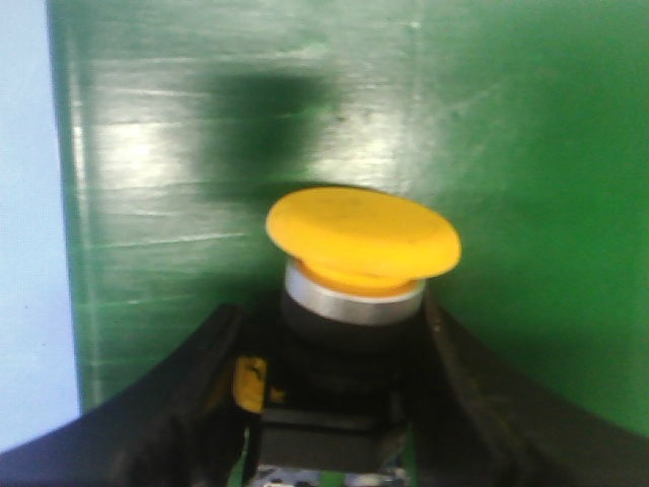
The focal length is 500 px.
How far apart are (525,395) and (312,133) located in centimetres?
7.5

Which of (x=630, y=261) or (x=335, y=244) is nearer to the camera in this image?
(x=335, y=244)

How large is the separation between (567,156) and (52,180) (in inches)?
5.37

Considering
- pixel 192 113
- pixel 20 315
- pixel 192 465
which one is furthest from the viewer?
pixel 20 315

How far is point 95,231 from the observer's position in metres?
0.13

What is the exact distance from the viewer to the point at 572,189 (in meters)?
0.13

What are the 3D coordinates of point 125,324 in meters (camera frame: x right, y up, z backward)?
(-0.052, -0.027, -0.131)

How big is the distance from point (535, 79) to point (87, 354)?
0.14m

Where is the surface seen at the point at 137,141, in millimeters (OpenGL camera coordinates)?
(-46, 19, -123)

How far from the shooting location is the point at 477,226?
0.13 metres

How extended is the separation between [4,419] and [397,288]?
12.5 centimetres

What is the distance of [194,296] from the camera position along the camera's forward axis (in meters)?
0.13

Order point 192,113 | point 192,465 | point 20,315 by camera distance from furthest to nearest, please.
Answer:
point 20,315, point 192,113, point 192,465

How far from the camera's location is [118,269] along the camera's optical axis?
0.13 meters

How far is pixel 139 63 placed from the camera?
11.9 centimetres

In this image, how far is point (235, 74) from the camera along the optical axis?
121 millimetres

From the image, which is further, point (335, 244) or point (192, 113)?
point (192, 113)

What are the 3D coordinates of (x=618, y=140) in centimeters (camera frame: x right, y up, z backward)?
(7.7, 2.1, -13.1)

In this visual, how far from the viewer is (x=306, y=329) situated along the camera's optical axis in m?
0.10

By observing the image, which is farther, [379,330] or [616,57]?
[616,57]

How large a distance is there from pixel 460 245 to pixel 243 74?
7.1 centimetres

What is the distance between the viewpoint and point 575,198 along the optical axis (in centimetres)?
13.3

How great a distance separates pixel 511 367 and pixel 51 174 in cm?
12.2
